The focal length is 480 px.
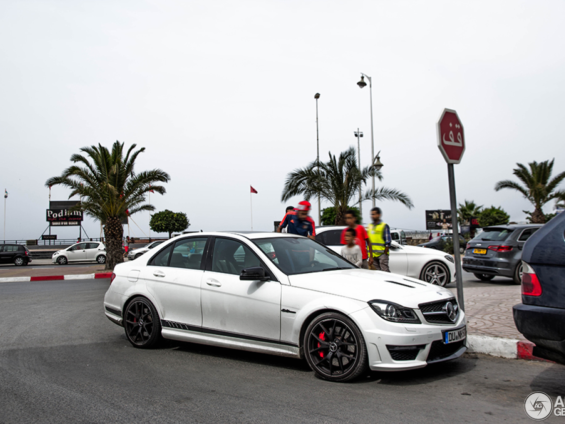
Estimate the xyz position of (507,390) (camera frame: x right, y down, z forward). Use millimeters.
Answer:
(1969, 1568, 4253)

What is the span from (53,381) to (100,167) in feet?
60.5

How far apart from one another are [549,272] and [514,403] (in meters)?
1.11

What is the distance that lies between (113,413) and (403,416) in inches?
87.9

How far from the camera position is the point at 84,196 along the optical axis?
2178 cm

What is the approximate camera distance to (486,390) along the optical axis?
425 cm

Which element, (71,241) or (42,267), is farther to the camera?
(71,241)

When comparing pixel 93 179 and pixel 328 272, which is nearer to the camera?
pixel 328 272

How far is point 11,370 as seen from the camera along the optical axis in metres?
5.10

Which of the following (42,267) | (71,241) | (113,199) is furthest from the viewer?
(71,241)

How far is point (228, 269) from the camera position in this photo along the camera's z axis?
5.52 meters

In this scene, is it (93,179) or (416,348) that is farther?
(93,179)

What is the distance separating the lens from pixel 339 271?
210 inches

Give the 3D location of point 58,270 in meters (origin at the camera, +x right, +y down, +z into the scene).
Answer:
(-10.27, 2.70, 22.14)

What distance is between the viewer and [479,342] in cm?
560

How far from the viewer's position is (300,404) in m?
3.91

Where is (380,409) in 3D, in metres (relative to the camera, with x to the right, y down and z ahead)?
(0.76, 1.54, 3.77)

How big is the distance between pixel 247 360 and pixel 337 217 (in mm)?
17325

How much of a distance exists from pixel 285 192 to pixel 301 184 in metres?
0.86

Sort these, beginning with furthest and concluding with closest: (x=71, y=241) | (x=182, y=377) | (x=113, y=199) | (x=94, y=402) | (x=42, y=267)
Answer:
(x=71, y=241)
(x=42, y=267)
(x=113, y=199)
(x=182, y=377)
(x=94, y=402)

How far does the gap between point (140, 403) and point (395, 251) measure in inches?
335

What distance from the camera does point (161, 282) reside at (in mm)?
5933

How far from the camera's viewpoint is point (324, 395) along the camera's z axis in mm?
4135
